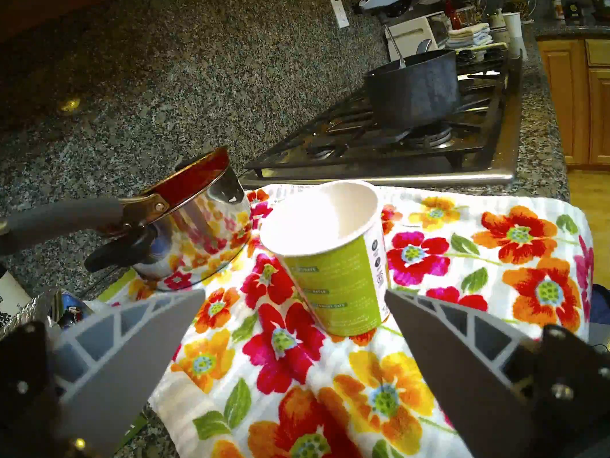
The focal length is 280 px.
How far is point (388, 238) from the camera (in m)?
0.282
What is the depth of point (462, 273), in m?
0.212
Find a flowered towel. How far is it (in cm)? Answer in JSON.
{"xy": [274, 408], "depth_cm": 18.0}
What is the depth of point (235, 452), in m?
0.141
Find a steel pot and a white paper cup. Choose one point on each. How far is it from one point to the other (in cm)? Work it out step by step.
Steel pot: pixel (412, 96), depth ~ 39.3 cm
White paper cup: pixel (512, 19), depth ~ 97.7 cm
Offset in the image plane ~ 105.0 cm
Depth offset = 97.7 - 39.3 = 58.4 cm
Total distance = sqrt(offset in the image plane**2 + depth offset**2) = sqrt(105.0**2 + 58.4**2) = 120.1 cm
